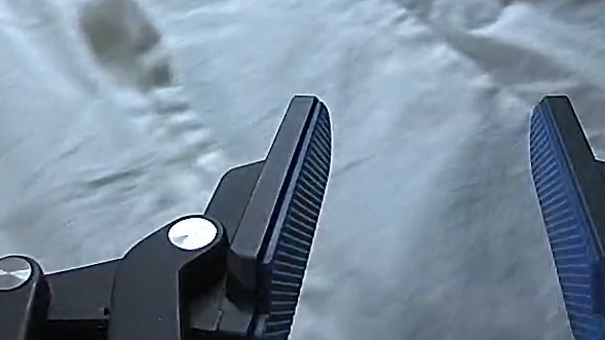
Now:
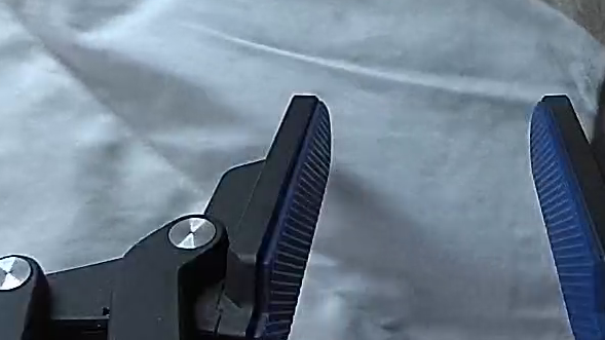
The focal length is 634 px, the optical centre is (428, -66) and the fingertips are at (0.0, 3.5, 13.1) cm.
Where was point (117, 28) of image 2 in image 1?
[489, 29]
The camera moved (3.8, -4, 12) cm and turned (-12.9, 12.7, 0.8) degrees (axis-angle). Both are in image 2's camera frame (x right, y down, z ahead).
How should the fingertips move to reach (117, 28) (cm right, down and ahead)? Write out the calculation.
Same point in image 1: (489, 29)
Lens distortion: too large to triangulate
Depth by eye ≈ 12.8 cm
Right of the camera ≈ -6.9 cm
Down from the camera ≈ 2.1 cm
From the fingertips = (right, down, depth) - fingertips = (-6.9, 2.1, 12.8) - (0.0, 3.5, 13.1) = (-6.9, -1.4, -0.3) cm
Between the fingers? no
